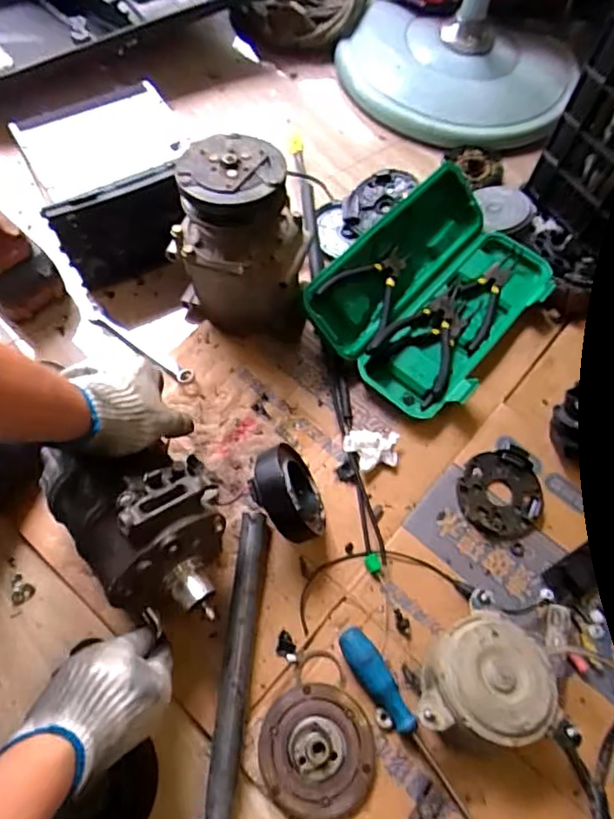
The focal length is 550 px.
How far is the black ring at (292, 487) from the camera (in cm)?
54.1
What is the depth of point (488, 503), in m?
0.58
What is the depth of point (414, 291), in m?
0.63
